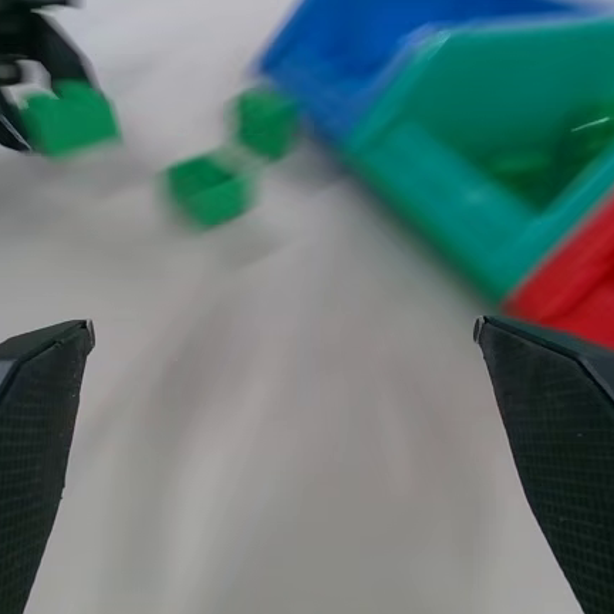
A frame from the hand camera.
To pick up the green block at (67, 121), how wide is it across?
3.8 cm
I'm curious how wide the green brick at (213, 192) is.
3.6 cm
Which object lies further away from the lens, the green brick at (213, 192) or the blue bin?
The blue bin
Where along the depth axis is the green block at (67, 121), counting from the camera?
24.2 cm
